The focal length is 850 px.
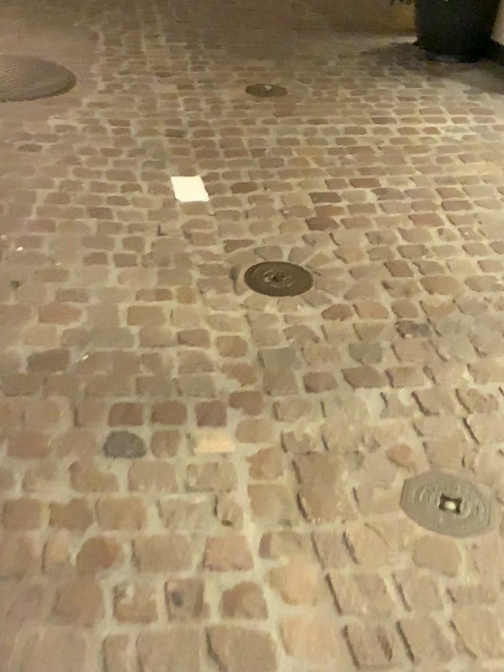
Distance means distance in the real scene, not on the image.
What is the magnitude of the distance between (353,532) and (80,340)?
2.87 feet

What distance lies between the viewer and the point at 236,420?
1.95m

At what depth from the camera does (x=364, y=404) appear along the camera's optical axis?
2033mm

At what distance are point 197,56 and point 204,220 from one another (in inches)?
79.2

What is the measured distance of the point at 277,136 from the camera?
11.5 ft

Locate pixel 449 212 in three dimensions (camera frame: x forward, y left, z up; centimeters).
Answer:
(297, -68, 43)

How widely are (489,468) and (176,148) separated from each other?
195cm

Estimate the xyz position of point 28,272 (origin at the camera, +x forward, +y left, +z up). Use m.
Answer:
(2.41, 0.64, 0.18)

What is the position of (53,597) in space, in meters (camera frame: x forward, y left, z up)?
(1.47, 0.35, -0.46)

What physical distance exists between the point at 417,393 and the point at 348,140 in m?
1.71

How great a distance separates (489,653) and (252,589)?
0.42m

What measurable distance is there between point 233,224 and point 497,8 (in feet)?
8.66

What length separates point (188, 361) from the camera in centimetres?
213

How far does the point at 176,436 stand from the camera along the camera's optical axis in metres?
1.89

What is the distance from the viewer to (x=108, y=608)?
1.47m

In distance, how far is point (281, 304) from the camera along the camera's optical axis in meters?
2.40

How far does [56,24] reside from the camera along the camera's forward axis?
475 cm

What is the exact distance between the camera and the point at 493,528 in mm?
1727
